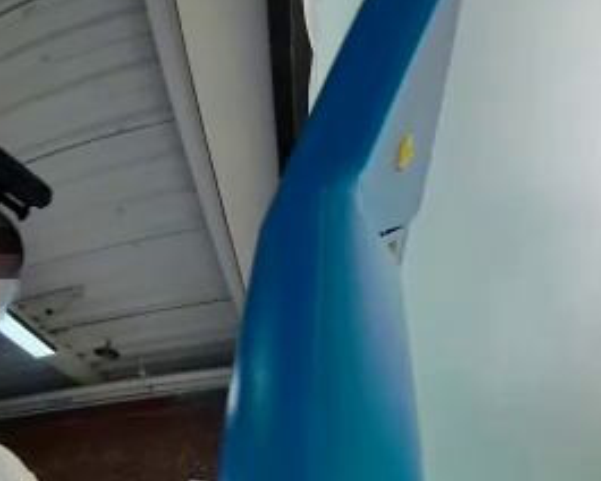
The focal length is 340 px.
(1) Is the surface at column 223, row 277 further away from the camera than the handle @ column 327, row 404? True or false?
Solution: true
